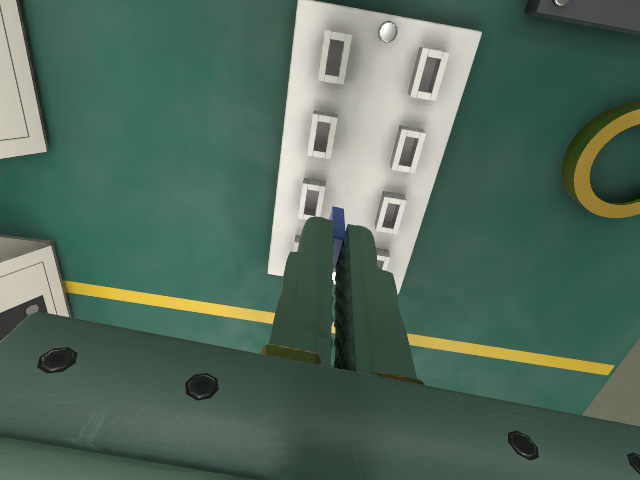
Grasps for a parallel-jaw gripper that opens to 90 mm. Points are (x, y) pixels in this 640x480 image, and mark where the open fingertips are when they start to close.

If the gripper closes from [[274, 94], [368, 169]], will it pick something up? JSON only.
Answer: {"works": true}

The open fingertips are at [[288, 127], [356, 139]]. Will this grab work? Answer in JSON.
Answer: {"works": true}

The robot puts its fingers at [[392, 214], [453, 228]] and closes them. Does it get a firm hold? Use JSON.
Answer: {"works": false, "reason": "finger_hits_object"}

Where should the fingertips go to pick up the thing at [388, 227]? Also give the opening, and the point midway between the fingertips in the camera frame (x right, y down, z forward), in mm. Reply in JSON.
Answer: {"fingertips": [[358, 202], [420, 217]], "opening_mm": 36, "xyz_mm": [39, -17, 217]}

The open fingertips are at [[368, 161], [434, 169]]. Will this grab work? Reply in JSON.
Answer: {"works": true}

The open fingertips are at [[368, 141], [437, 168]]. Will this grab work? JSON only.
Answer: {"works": true}

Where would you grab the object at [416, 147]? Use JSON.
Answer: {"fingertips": [[371, 143], [441, 152]]}

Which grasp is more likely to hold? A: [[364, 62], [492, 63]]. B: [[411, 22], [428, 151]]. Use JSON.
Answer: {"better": "A", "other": "blocked"}

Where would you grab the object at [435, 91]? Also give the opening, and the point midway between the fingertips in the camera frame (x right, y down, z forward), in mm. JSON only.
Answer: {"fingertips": [[389, 68], [464, 78]], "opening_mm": 36, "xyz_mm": [50, -79, 182]}

